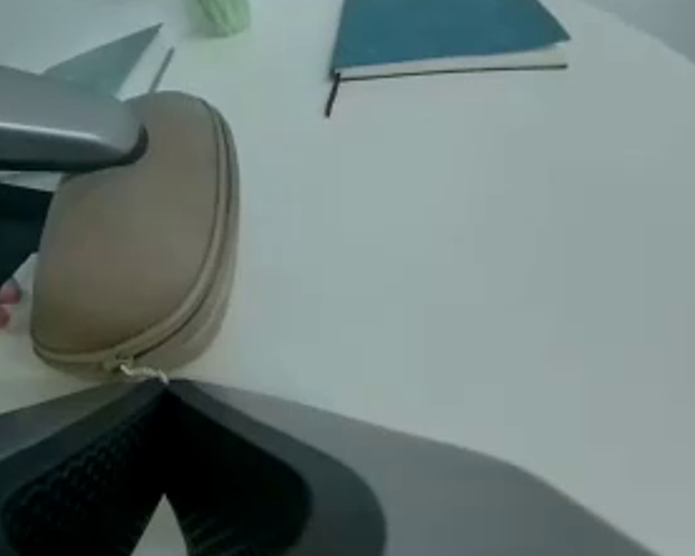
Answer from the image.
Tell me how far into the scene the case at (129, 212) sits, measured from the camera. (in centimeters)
I'd say 10.6cm.
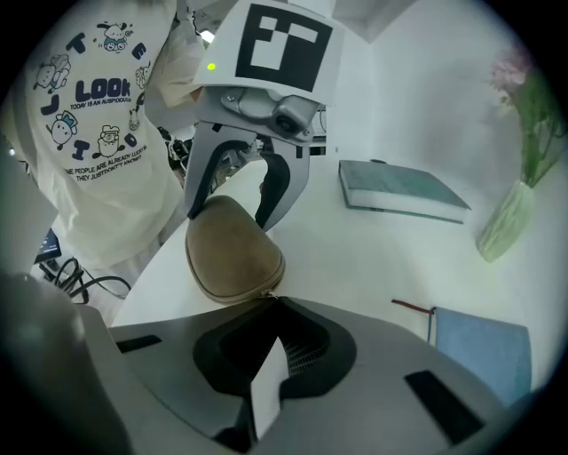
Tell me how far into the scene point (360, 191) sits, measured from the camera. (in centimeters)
I'd say 18.4cm.
